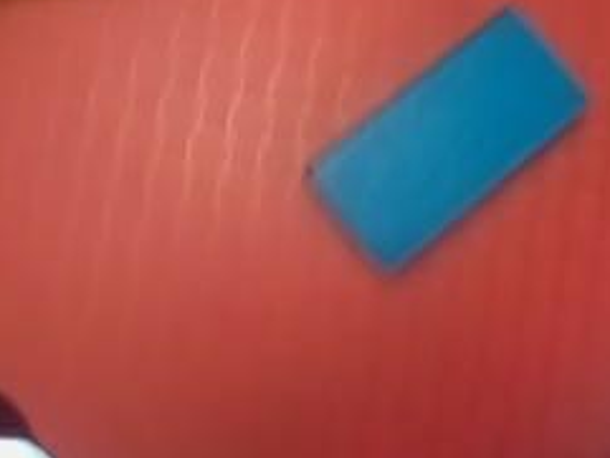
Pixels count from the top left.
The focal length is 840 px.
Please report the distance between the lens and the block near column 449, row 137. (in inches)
7.4 in
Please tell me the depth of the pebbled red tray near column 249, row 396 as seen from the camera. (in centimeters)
19.2 cm
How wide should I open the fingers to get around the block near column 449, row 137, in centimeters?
3.0 cm
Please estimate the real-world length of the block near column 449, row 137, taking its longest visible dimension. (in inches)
2.4 in
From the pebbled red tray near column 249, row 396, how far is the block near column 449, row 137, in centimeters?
7.5 cm
